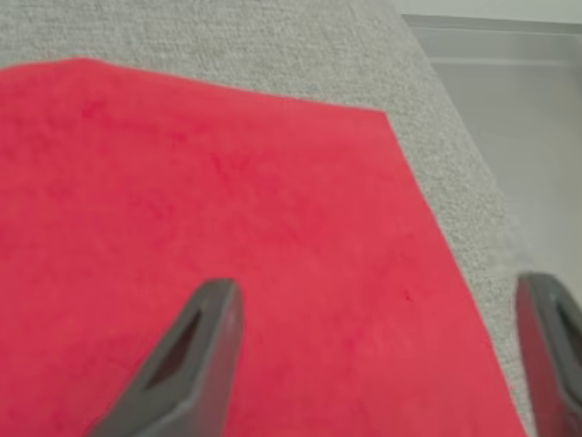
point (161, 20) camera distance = 10 in
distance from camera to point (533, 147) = 31 in
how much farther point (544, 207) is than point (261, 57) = 19 in
